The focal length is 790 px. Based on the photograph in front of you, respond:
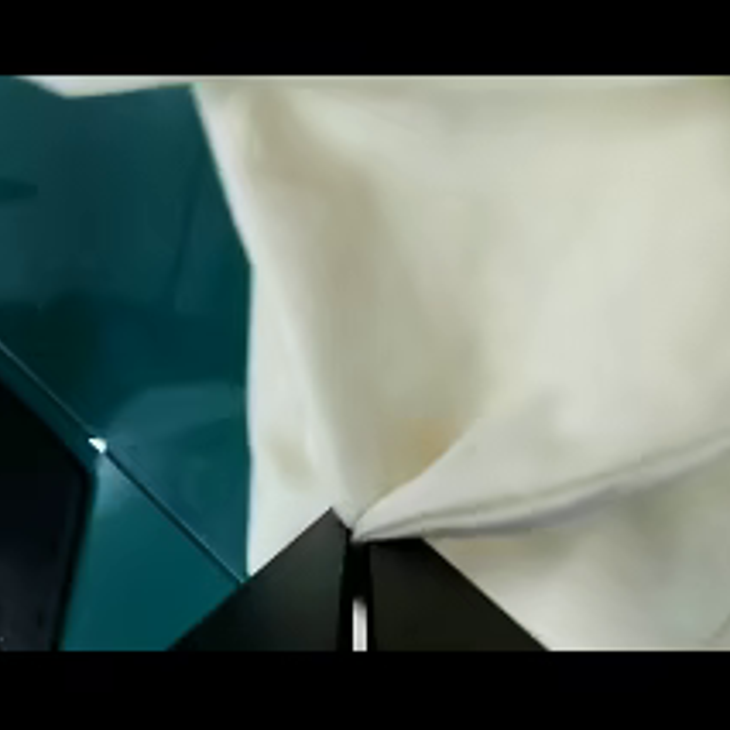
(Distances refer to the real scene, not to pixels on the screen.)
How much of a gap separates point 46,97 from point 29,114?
0.046 ft

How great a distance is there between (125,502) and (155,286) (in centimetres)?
10.0

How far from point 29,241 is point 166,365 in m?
0.09

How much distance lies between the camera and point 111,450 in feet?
1.06

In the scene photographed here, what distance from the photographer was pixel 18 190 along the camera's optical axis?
317 millimetres

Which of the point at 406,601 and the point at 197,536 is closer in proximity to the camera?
the point at 406,601

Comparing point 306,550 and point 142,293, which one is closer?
point 306,550

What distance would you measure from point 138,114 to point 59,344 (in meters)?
0.11

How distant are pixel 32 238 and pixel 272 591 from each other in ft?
0.82

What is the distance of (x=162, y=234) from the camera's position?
0.892 ft

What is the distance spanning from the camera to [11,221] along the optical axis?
0.33 meters

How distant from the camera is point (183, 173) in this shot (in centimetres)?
25.9

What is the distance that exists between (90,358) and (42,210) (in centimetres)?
6.2

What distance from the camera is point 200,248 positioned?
263 mm

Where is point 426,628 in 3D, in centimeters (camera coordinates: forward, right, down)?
(11.1, 0.9, 3.8)

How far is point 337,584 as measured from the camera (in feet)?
0.40

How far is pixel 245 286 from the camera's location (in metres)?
0.25

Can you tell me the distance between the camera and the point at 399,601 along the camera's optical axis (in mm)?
123

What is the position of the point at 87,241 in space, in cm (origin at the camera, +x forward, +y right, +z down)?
(29.8, -10.7, -4.7)

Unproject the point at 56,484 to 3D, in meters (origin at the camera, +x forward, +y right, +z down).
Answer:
(0.345, -0.139, 0.054)
